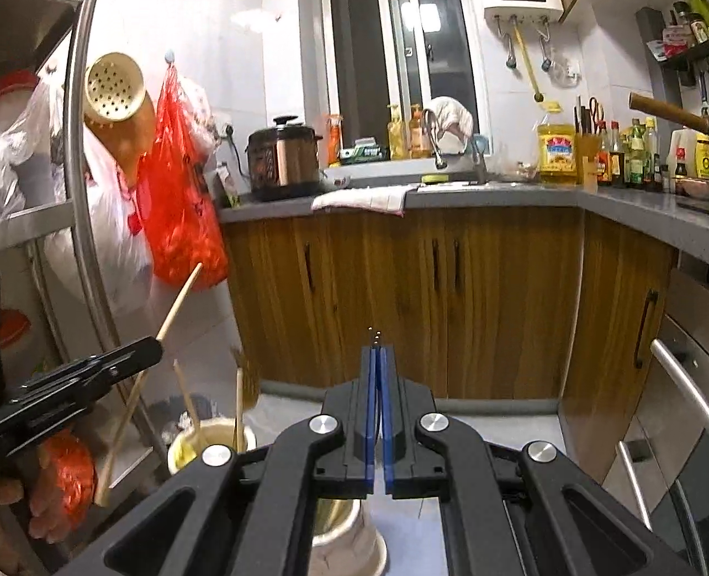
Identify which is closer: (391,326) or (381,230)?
(381,230)

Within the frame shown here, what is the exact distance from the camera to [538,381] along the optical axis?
99.7 centimetres

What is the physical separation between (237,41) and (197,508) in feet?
5.35

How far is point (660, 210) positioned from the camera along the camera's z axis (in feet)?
1.17

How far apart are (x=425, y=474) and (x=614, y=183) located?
48.63 inches

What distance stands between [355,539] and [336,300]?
0.92m

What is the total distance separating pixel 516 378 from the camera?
1.02m

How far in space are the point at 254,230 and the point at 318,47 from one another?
1.11m

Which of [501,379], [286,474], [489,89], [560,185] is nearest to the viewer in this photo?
[286,474]

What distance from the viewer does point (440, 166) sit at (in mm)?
1128

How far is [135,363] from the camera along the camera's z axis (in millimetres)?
176

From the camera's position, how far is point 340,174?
1524 mm

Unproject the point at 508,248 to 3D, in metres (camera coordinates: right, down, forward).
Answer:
(0.437, -0.109, 0.890)

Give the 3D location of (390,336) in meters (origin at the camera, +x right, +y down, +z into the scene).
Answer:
(0.116, 0.160, 1.105)

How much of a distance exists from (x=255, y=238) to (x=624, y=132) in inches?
54.38

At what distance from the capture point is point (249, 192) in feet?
4.28

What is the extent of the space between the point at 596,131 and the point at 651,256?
86.8 cm

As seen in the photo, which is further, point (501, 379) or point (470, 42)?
point (470, 42)

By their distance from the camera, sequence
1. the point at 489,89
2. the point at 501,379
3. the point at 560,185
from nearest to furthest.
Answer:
the point at 560,185, the point at 501,379, the point at 489,89

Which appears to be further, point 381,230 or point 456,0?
point 456,0

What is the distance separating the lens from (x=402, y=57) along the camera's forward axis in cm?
140.2

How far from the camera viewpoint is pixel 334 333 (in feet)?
3.83

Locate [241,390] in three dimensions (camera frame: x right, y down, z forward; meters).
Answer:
(-0.098, 0.089, 0.274)
